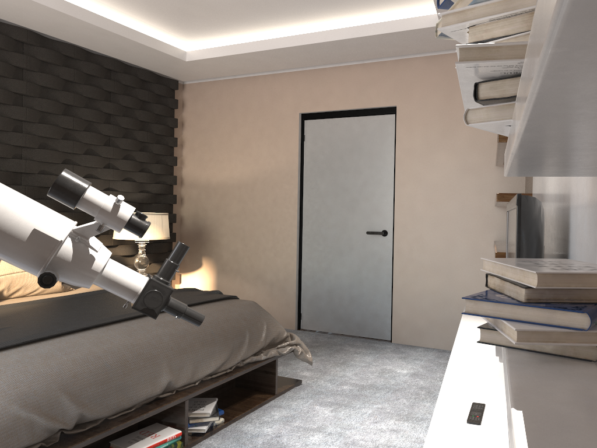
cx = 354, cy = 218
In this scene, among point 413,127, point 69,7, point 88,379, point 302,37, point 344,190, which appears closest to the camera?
point 88,379

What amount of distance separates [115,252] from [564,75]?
5027 mm

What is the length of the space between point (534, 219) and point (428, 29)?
277 cm

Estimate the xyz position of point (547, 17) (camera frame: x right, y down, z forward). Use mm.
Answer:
(91, -95, 242)

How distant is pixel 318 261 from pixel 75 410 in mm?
3094

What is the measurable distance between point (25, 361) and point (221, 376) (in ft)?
3.26

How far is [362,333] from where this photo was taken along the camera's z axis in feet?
15.5

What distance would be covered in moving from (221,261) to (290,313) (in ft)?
3.18

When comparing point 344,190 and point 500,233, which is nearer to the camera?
point 500,233

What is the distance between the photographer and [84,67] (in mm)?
4392

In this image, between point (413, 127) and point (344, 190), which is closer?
point (413, 127)

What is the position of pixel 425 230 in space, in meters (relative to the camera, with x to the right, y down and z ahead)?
(0.60, 0.10, 4.41)

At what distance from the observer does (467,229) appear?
4249 millimetres

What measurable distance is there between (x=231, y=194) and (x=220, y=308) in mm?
2499

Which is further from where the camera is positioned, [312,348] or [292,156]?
[292,156]

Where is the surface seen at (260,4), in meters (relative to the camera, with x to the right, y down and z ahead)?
(-0.70, -1.60, 3.84)

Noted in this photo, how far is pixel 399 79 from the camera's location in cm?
451

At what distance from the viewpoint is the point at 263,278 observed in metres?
5.12

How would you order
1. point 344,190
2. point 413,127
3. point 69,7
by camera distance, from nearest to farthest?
1. point 69,7
2. point 413,127
3. point 344,190

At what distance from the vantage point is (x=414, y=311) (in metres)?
4.45

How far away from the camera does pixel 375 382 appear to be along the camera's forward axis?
3459mm

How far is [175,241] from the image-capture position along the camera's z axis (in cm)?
538

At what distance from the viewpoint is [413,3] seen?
376cm
